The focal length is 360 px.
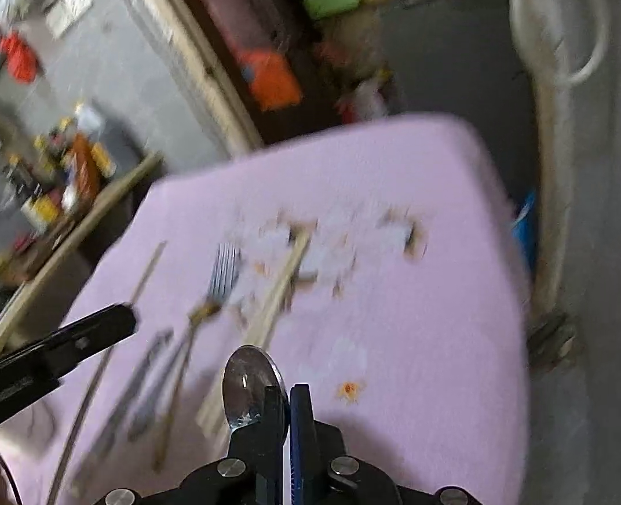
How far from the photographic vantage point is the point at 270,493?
0.218ft

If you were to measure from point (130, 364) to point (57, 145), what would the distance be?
98.9 centimetres

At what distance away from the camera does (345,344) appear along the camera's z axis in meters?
0.20

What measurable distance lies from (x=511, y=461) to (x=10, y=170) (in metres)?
1.29

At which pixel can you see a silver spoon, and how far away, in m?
(250, 383), 0.125 m

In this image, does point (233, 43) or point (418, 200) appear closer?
point (418, 200)

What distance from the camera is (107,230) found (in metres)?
0.91

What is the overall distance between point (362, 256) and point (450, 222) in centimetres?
7.2

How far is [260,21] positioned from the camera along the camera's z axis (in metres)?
1.28

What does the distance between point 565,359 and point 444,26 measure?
95.9 centimetres

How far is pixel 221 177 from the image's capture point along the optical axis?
48.5cm

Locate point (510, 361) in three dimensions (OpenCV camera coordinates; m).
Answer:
(0.111, 0.055, 0.166)

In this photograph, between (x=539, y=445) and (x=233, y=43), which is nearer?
(x=539, y=445)

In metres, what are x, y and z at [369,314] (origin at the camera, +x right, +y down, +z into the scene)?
(0.036, 0.037, 0.213)

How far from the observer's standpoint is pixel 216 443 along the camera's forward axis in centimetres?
17.6

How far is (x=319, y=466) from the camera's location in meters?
0.07

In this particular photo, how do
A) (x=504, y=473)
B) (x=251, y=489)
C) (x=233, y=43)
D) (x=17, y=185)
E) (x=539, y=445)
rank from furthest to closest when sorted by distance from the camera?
(x=233, y=43) > (x=17, y=185) > (x=539, y=445) > (x=504, y=473) > (x=251, y=489)

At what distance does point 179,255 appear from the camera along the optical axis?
0.38 metres
